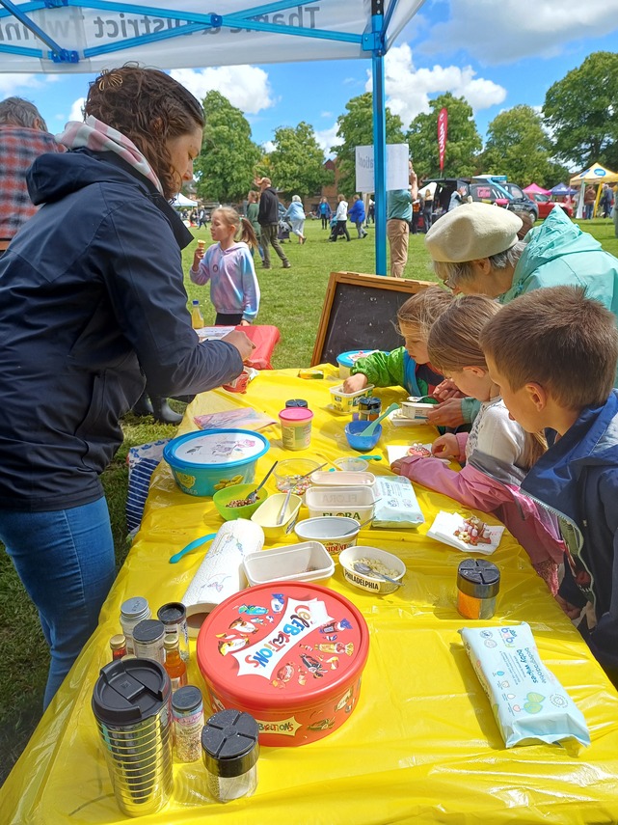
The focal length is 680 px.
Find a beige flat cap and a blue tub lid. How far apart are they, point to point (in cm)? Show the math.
Beige flat cap: at (472, 233), depth ≈ 168.3 cm
Blue tub lid: at (217, 447), depth ≈ 147.1 cm
Gap in the image plane ≈ 79.8 cm
Depth gap = 168.3 − 147.1 = 21.2 cm
Total distance = √(gap in the image plane² + depth gap²) = √(79.8² + 21.2²) = 82.6 cm
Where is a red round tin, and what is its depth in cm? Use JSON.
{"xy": [285, 659], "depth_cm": 88.5}
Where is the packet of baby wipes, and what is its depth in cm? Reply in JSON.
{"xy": [523, 688], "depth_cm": 87.6}
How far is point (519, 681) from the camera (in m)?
0.884
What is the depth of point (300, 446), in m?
1.630
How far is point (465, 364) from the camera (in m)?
1.448
